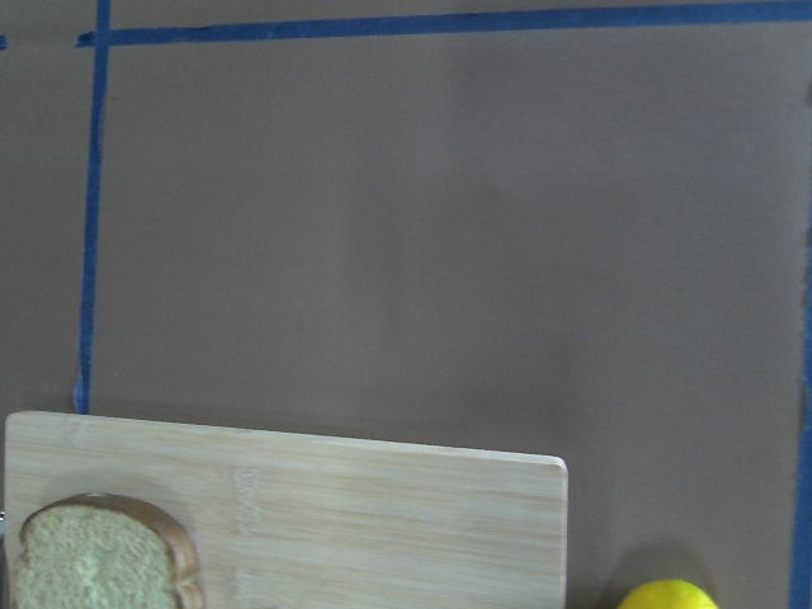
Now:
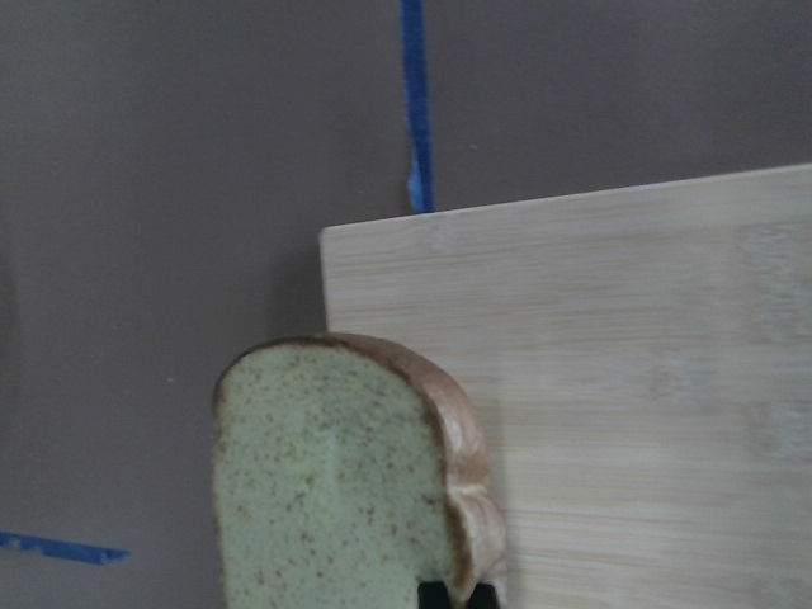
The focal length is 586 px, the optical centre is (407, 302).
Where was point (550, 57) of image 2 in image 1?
[164, 329]
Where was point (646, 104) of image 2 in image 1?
[211, 371]
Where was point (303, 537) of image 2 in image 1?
out of view
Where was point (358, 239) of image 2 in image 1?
[29, 427]
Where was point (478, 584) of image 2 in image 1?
out of view
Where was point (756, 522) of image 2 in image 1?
out of view
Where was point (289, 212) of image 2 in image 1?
out of view
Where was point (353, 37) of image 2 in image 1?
[51, 282]
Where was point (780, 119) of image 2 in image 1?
[275, 397]
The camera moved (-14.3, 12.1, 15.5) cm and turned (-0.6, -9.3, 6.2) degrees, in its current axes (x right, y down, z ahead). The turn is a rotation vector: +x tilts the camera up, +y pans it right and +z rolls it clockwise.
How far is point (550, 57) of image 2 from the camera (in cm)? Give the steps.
In image 1: (164, 329)
Lens distortion: small
Without the rotation = (164, 329) rotated by (0.6, 9.3, -6.2) degrees = (273, 341)
Disparity in y = 341 - 57 = 284 px
Pixels from centre = 341 - 302 = 39 px
Depth = (focal length × move down - pixels from centre × move ahead) / disparity = (586 × 12.1 - 39 × 15.5) / 284 = (7090.6 - 604.5) / 284 = 6486.1 / 284 = 22.8 cm
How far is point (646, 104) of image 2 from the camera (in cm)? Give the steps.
In image 1: (211, 371)
Lens distortion: small
Without the rotation = (211, 371) rotated by (0.6, 9.3, -6.2) degrees = (320, 377)
Disparity in x = 320 - 646 = -326 px
Pixels from centre = 320 - 407 = -87 px
Depth = (focal length × move right - pixels from centre × move ahead) / disparity = (586 × (-14.3) - (-87) × 15.5) / (-326) = (-8379.8 - (-1348.5)) / (-326) = -7031.3 / (-326) = 21.6 cm
